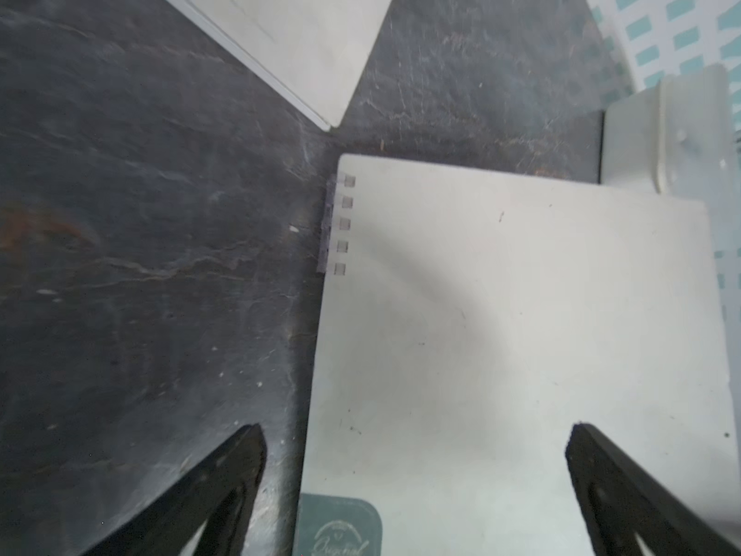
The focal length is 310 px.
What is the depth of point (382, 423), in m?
0.131
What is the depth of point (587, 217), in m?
0.153
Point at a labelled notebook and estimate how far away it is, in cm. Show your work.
Location: (522, 309)
Edges: (316, 354), (731, 401)
Apparent size = √((731 − 316)² + (401 − 354)²) = 418 px
Real size ≈ 19.3 cm
Distance = focal length × real size ÷ apparent size = 310 × 19.3 ÷ 418 = 14.3 cm
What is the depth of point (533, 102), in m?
0.307
